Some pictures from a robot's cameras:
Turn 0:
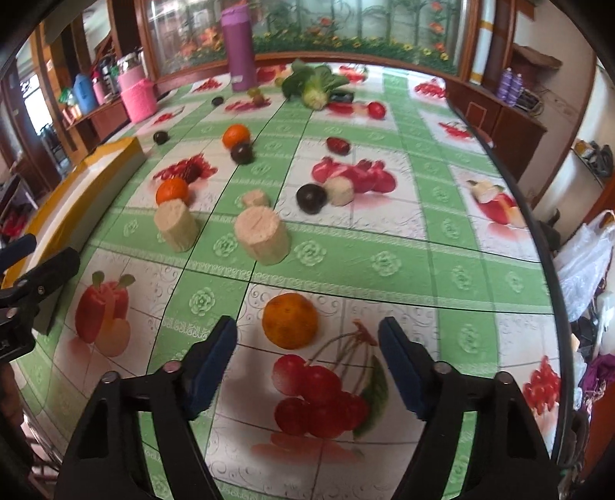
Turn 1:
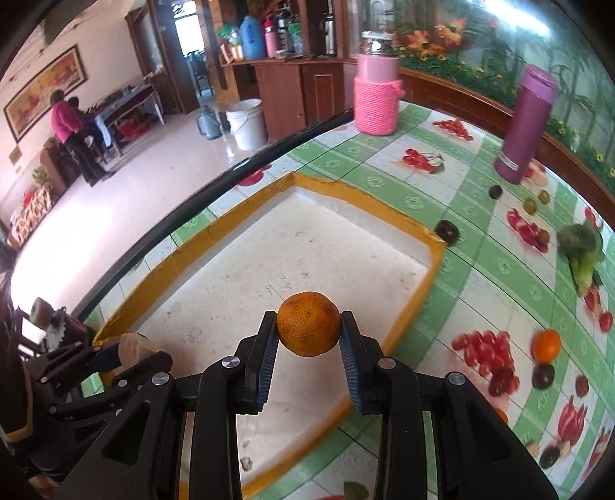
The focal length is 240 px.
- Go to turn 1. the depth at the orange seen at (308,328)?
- The distance from the camera to the orange seen at (308,328) comes out to 10.0 cm.
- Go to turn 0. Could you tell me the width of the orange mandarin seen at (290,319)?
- The true width of the orange mandarin seen at (290,319) is 3.2 cm.
